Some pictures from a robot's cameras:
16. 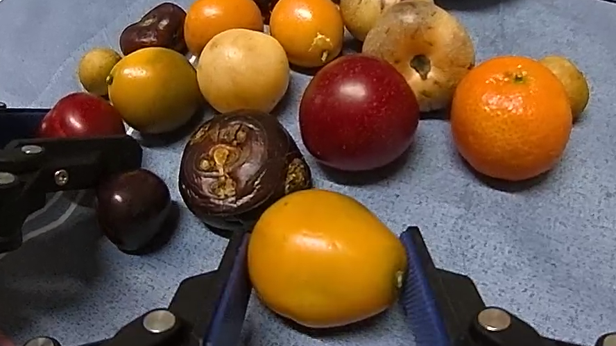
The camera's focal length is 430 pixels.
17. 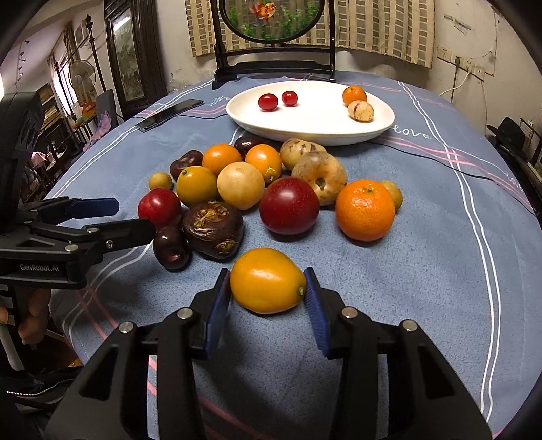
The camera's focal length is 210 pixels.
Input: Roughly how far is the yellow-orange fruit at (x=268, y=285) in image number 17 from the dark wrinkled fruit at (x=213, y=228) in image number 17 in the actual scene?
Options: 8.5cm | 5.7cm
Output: 5.7cm
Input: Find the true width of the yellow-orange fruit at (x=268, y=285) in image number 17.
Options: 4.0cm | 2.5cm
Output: 4.0cm
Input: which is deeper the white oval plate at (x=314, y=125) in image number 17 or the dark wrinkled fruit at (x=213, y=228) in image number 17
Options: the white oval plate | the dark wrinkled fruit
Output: the white oval plate
